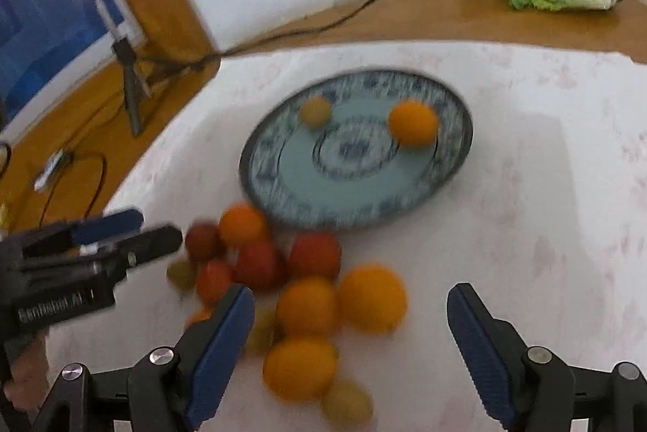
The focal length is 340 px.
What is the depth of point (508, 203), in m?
0.194
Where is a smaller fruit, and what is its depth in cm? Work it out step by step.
Position in the image: (316, 253)
Endpoints: (289, 253), (340, 257)
Apparent size = √((340 - 289)² + (257 - 253)²) = 51 px
Physical size ≈ 2.8 cm
Depth = focal length × physical size / apparent size = 340 × 2.8 / 51 = 18.7 cm
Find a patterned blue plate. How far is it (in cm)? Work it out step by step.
Position in the image: (340, 175)
Endpoints: (243, 187), (468, 112)
Apparent size = √((468 - 243)² + (187 - 112)²) = 237 px
Physical size ≈ 17.3 cm
Depth = focal length × physical size / apparent size = 340 × 17.3 / 237 = 24.8 cm
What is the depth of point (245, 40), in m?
0.519
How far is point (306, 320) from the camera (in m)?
0.159
